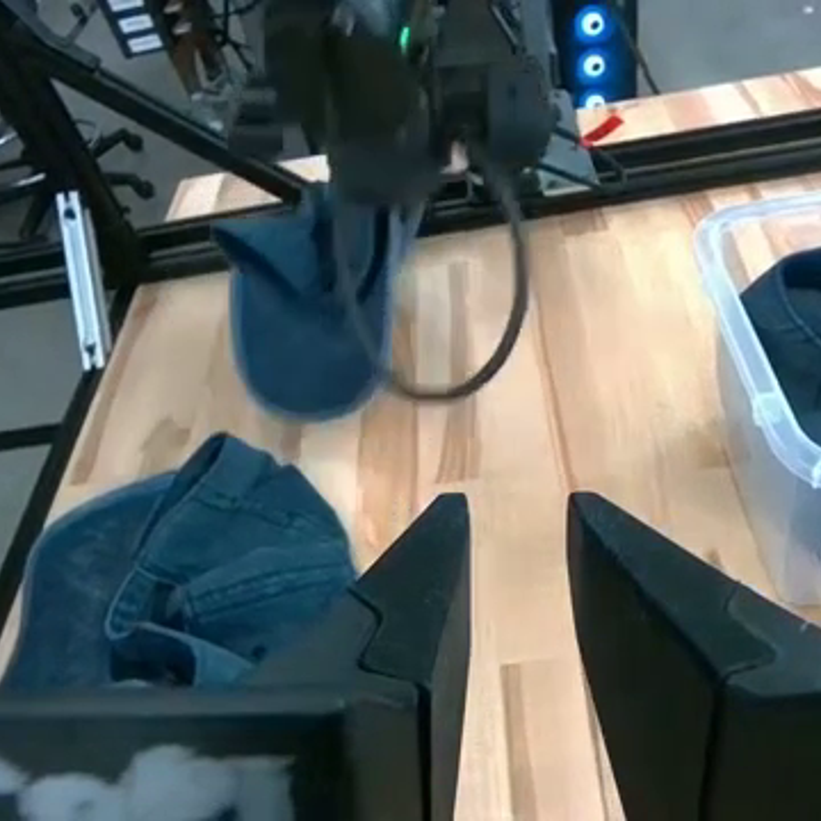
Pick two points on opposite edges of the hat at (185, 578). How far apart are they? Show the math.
Physical size ≈ 21.3 cm
Opposite edges: (5, 673), (326, 505)
Apparent size = √((326 - 5)² + (673 - 505)²) = 362 px
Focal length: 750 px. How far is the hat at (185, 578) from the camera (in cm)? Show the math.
Distance from the camera = focal length · physical size / apparent size = 750 · 21.3 / 362 = 44.1 cm
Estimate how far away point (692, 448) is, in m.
0.480
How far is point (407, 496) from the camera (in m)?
0.493
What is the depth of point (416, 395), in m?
0.547
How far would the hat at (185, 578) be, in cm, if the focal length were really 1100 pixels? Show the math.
Distance from the camera = focal length · physical size / apparent size = 1100 · 21.3 / 362 = 64.7 cm
